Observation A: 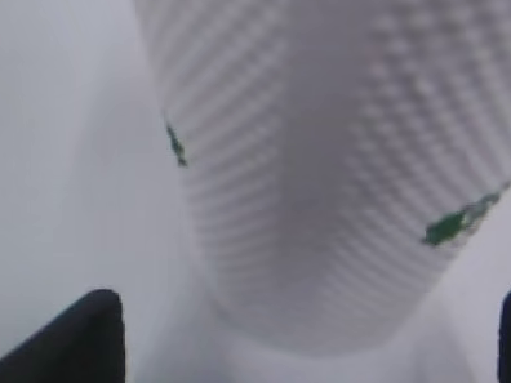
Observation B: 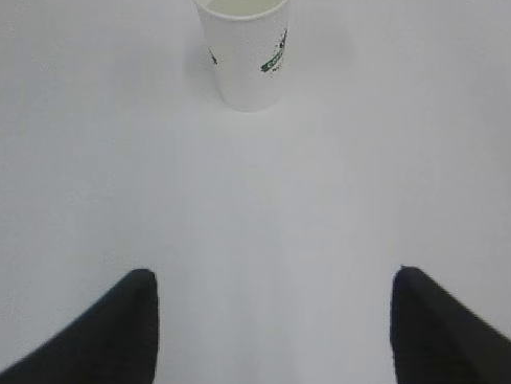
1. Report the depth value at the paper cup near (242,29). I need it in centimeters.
38.9 centimetres
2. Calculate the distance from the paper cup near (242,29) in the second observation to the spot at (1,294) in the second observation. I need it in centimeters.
26.2 centimetres
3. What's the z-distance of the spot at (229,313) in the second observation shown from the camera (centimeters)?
36.1 centimetres
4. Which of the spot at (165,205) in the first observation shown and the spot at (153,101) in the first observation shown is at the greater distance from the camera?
the spot at (153,101) in the first observation shown
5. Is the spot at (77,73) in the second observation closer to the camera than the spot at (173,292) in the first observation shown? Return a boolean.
false
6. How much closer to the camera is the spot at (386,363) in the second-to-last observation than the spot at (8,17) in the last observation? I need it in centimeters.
43.9 centimetres
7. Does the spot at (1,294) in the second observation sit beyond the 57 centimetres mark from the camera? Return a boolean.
false
